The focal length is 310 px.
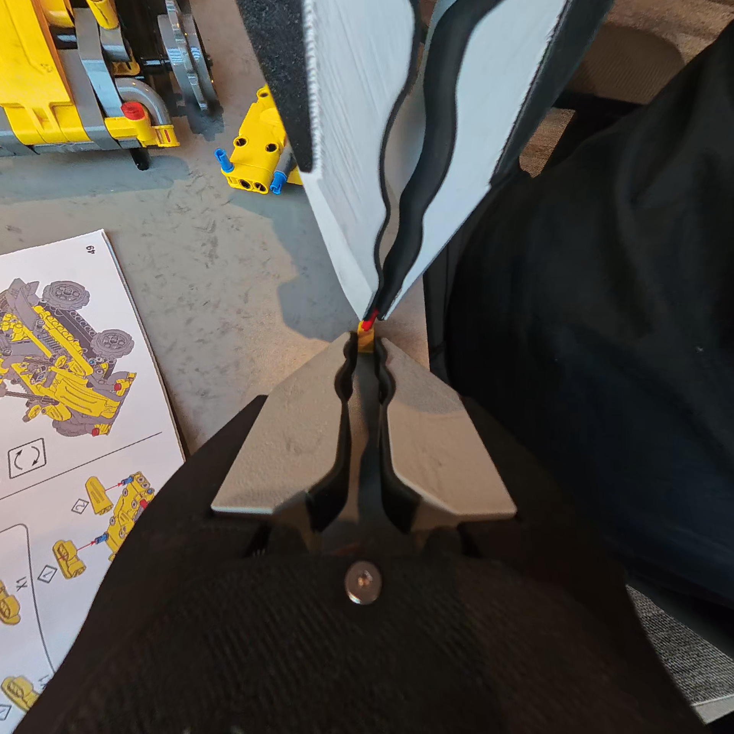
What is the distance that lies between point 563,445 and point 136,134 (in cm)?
27.1

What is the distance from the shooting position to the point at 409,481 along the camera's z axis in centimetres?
7.0

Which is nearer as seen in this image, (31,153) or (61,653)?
(61,653)

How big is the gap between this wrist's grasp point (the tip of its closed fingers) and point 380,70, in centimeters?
9.7

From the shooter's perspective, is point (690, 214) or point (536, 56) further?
point (690, 214)

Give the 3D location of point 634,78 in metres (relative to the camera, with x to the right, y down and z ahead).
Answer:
(0.264, -0.285, 0.304)

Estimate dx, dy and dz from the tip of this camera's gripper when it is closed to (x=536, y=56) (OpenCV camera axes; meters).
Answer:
(0.043, -0.064, -0.074)

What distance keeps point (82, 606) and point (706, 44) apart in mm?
2910

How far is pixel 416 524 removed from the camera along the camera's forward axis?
71 mm

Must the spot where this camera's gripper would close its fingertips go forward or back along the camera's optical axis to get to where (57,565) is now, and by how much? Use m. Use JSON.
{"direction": "back", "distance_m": 0.049}

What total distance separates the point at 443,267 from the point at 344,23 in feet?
0.756

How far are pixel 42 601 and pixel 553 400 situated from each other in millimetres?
240

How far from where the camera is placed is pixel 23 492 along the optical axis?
0.361 ft

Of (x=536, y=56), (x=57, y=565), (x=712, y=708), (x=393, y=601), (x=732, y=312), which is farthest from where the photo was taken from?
(x=712, y=708)

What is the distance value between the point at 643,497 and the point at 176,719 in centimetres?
21.1

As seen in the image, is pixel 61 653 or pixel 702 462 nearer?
pixel 61 653

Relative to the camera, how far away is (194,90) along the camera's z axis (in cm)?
14.6

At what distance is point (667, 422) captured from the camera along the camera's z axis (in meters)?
0.142

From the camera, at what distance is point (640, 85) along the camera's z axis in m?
0.304

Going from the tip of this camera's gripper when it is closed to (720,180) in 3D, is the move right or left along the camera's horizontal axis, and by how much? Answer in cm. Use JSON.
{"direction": "right", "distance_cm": 15.4}

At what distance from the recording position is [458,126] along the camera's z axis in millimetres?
85

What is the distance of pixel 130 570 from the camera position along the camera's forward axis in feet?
0.179

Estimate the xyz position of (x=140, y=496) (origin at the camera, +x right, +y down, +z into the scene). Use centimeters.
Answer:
(-8.4, 4.8, 11.4)

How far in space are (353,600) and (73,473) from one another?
0.413ft

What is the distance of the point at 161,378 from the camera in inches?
5.21

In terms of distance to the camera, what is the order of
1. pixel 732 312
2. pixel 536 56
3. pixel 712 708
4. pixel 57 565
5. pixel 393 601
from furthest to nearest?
pixel 712 708 → pixel 732 312 → pixel 57 565 → pixel 536 56 → pixel 393 601

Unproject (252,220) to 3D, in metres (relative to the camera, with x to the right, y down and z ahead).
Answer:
(-0.059, -0.076, 0.160)
